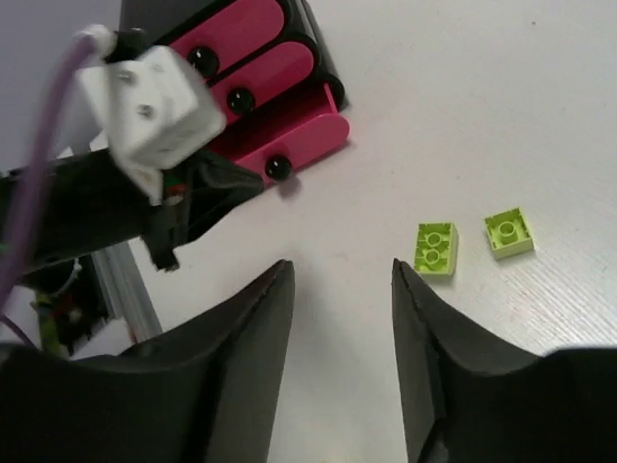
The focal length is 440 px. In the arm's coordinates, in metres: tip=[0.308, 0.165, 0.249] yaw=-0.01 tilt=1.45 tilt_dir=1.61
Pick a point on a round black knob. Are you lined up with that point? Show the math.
Round black knob: pixel (200, 56)
Where the gripper would land, going straight down: (474, 393)
Error right in the image ≈ -0.189 m
Error up in the image ≈ 0.287 m
Image right, in the arm's axes = (cos(yaw), sin(yaw)) = (cos(-0.01), sin(-0.01)) = (1.000, -0.010)
Image up, in the arm's axes = (-sin(yaw), cos(yaw)) = (0.010, 1.000)
Move = error right · image right + error up · image up = -0.189 · (1.000, -0.010) + 0.287 · (0.010, 1.000) = (-0.186, 0.289) m
Target = tip + move = (0.308, 0.165) + (-0.186, 0.289) = (0.122, 0.454) m
Distance to move = √((-0.186)² + 0.289²) = 0.344 m
Lined up (within 0.02 m)? 0.344 ≥ 0.02, so no
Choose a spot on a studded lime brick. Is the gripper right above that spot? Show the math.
Studded lime brick: pixel (436, 246)
Where the gripper would land, going straight down: (474, 393)
Error right in the image ≈ -0.012 m
Error up in the image ≈ 0.117 m
Image right, in the arm's axes = (cos(yaw), sin(yaw)) = (cos(-0.01), sin(-0.01)) = (1.000, -0.010)
Image up, in the arm's axes = (-sin(yaw), cos(yaw)) = (0.010, 1.000)
Move = error right · image right + error up · image up = -0.012 · (1.000, -0.010) + 0.117 · (0.010, 1.000) = (-0.011, 0.117) m
Target = tip + move = (0.308, 0.165) + (-0.011, 0.117) = (0.297, 0.282) m
Distance to move = √((-0.011)² + 0.117²) = 0.118 m
Lined up (within 0.02 m)? 0.118 ≥ 0.02, so no
